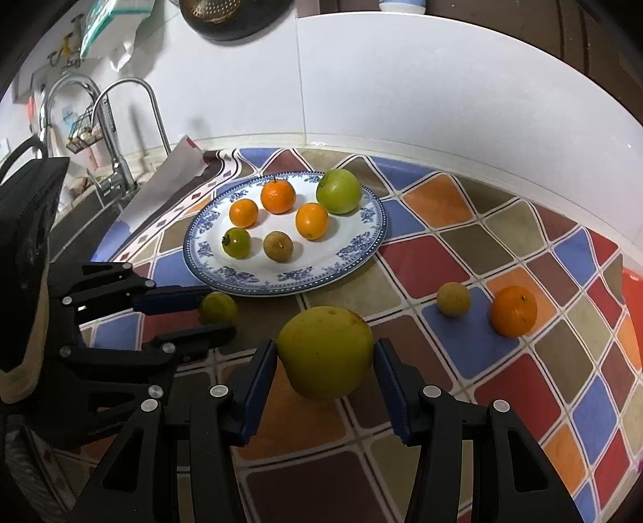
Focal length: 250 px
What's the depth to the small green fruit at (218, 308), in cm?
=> 15.0 cm.
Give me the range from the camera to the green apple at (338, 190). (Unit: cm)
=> 23.9 cm.
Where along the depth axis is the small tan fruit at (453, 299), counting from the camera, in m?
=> 0.164 m.
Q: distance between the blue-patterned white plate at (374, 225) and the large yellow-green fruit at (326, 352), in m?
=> 0.164 m.
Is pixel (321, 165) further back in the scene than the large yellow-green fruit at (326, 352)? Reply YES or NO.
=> YES.
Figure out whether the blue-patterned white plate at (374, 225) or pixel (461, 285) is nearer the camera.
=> Pixel (461, 285).
